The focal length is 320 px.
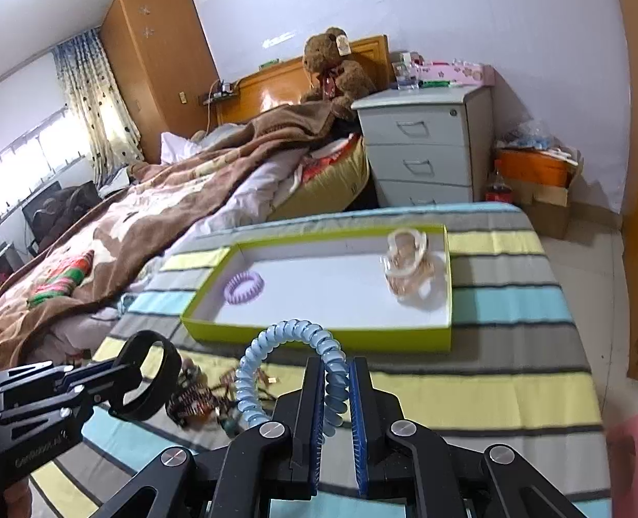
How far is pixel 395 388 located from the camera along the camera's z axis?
0.23 m

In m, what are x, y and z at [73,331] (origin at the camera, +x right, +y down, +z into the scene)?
(-0.563, 0.148, 0.553)

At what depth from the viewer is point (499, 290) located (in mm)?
274

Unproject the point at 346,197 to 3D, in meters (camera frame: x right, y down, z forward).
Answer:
(0.097, -0.223, 1.123)

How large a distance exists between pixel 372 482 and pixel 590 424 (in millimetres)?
209

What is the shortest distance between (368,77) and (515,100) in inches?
24.65

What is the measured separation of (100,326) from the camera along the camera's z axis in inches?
22.45

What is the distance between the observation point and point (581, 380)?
0.554 feet

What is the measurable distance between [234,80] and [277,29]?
1.886 ft

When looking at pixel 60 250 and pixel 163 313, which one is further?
pixel 60 250

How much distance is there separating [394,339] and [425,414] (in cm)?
6.6

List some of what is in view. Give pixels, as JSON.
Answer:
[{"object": "blue coil ring", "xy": [294, 355]}]

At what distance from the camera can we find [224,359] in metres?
0.30

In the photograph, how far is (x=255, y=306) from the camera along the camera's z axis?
0.36m

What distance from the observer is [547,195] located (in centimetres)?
91.9

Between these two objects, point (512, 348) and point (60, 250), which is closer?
point (512, 348)

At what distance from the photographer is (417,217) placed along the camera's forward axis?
0.42 metres

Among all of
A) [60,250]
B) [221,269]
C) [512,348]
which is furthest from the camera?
[60,250]
